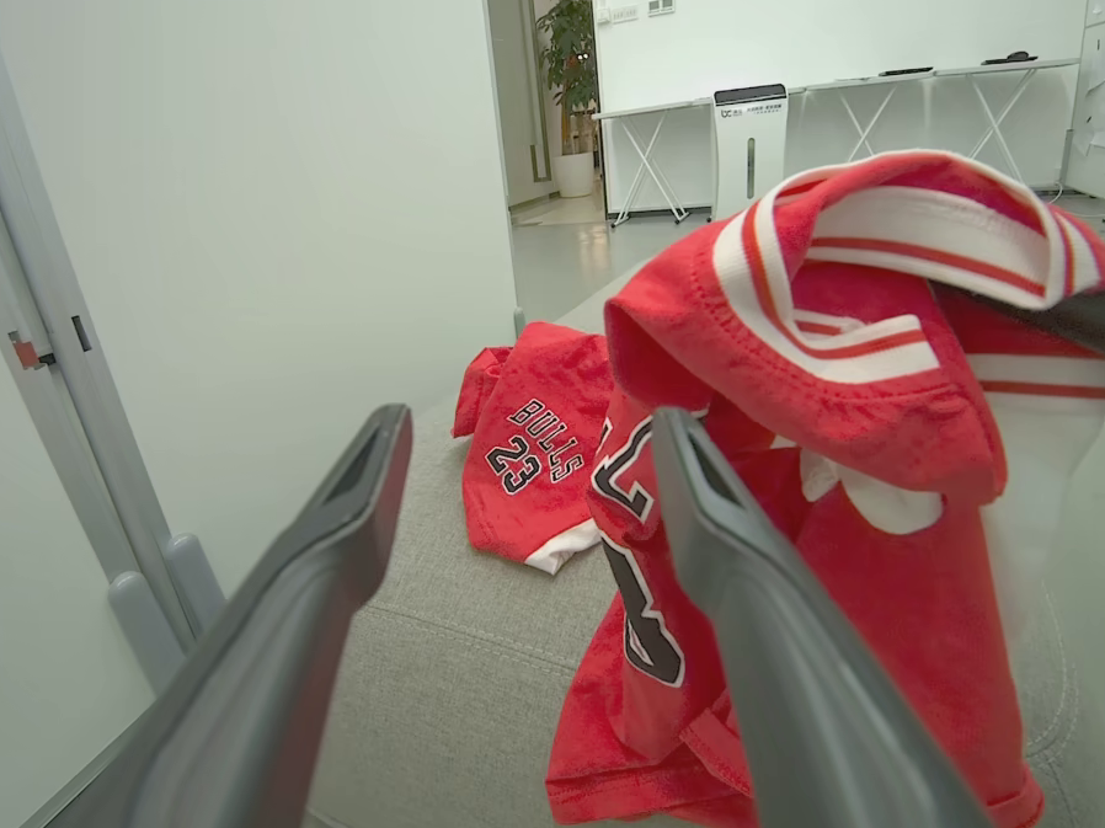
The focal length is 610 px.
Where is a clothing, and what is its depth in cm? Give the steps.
Location: (538, 383)
Opposite edges: (518, 562), (540, 323)
Span in pixels = √((540 − 518)² + (562 − 323)²) = 240 px
True span ≈ 16.8 cm
Distance = focal length × true span / span in pixels = 610 × 16.8 / 240 = 42.7 cm
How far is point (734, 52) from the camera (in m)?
3.35
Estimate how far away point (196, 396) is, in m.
0.68
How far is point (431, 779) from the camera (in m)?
0.37
